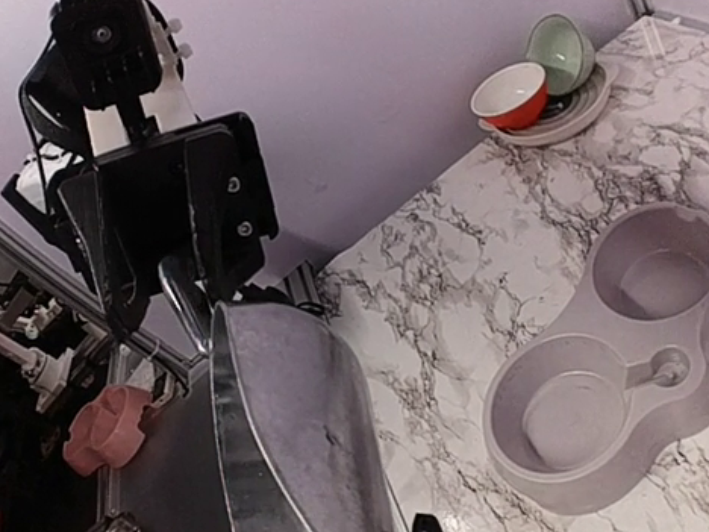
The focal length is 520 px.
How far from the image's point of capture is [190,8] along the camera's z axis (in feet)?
1.968

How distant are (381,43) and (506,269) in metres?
0.364

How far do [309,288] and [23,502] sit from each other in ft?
10.183

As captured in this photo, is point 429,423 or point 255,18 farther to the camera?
point 255,18

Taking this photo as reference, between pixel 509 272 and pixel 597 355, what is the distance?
0.604 ft

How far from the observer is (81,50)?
0.175 meters

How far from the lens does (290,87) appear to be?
0.690 m

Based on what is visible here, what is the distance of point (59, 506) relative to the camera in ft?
8.157

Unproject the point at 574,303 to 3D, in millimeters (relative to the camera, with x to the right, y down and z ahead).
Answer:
(194, 33, 431)

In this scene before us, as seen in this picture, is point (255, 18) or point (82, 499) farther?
point (82, 499)

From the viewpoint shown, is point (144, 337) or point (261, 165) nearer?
point (261, 165)

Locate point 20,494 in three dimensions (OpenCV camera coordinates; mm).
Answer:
(-2159, 1429, 2656)

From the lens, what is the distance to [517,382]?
43.9 centimetres

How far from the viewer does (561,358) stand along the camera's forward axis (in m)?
0.429

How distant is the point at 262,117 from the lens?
0.702 meters

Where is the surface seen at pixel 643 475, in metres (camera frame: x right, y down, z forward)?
(0.226, 0.166, 0.346)

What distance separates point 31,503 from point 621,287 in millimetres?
3526

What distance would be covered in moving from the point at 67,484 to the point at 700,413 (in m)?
3.212

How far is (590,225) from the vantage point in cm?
53.8

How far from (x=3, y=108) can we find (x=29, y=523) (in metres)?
2.982

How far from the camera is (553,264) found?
53.9 centimetres

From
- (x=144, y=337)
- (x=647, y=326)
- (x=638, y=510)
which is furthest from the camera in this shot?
(x=144, y=337)

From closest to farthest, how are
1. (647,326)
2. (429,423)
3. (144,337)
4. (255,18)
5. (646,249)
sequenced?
(647,326), (646,249), (429,423), (255,18), (144,337)
